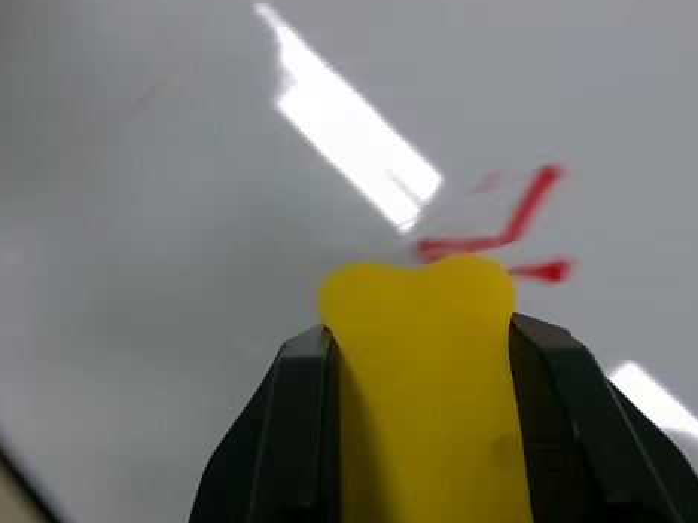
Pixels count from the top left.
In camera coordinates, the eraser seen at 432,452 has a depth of 0.085m.
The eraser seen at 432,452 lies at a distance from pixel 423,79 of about 0.082m.
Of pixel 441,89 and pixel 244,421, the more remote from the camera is pixel 441,89.
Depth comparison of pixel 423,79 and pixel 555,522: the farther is pixel 423,79.
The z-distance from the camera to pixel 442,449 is 0.085m.
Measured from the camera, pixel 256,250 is 0.127m away.
